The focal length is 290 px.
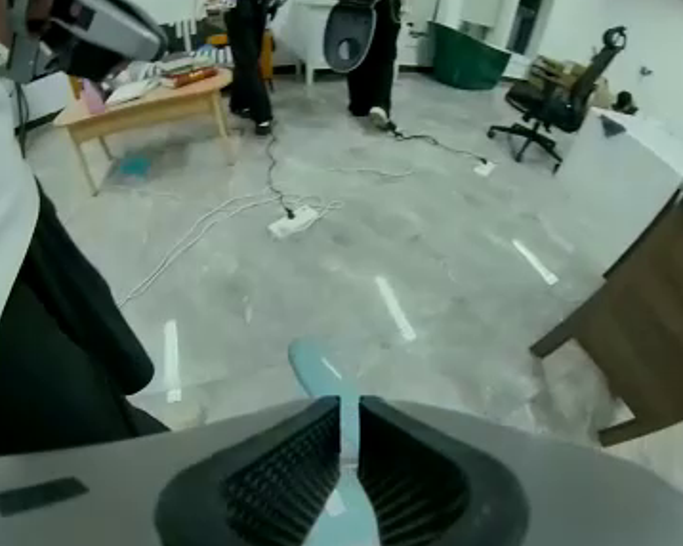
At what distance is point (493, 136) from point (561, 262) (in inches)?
52.11

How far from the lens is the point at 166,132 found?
5.785 ft

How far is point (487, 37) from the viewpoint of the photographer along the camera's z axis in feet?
10.09

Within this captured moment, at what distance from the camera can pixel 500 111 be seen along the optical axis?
245.1 cm

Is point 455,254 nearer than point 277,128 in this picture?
Yes

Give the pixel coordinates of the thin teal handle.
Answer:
(319,377)

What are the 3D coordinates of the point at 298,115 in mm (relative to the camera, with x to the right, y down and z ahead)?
(-327, -1169, 1968)

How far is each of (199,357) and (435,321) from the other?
32.15 inches

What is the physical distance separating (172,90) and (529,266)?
75.38 inches

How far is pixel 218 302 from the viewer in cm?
100.9

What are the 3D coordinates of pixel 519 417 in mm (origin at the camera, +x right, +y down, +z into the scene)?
(571, 475, 804)

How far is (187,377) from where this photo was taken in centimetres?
84.0

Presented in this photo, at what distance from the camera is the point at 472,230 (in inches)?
51.79

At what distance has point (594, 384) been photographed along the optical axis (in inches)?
33.68

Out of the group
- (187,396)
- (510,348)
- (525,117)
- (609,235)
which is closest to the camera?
(187,396)

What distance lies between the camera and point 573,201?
1.57m

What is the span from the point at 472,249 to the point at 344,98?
1.79m

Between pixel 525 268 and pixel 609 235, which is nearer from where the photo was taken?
pixel 525 268
